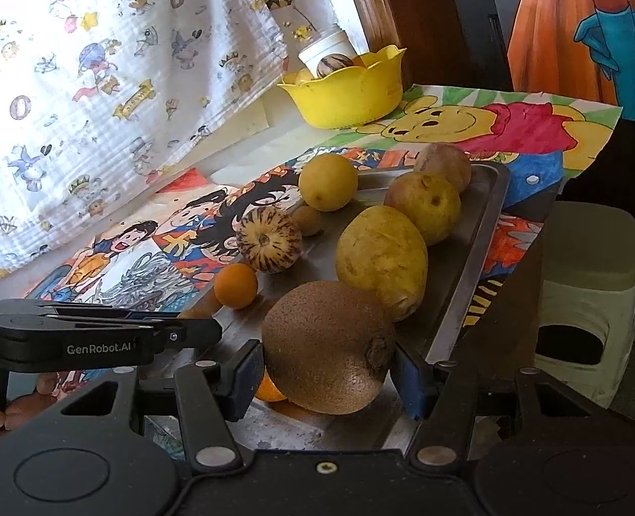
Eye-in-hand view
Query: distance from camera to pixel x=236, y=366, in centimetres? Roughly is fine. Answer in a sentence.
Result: From the viewpoint of this photo, pixel x=236, y=366 is 10 cm away.
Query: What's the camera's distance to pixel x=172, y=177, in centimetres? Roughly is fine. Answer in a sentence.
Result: Relative to the camera, pixel x=172, y=177 sits at a depth of 57 cm.
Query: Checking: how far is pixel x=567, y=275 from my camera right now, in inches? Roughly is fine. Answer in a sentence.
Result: From where the picture was taken, pixel x=567, y=275 is about 21 in away.
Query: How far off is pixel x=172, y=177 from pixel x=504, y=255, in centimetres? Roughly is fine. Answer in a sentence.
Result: The real-world distance between pixel x=504, y=255 and pixel x=172, y=177 is approximately 51 cm.
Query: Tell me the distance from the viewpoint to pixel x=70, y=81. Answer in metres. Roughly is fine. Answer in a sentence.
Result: The camera sees pixel x=70, y=81 at a depth of 0.39 m.
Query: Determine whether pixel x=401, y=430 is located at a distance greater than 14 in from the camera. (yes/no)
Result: no
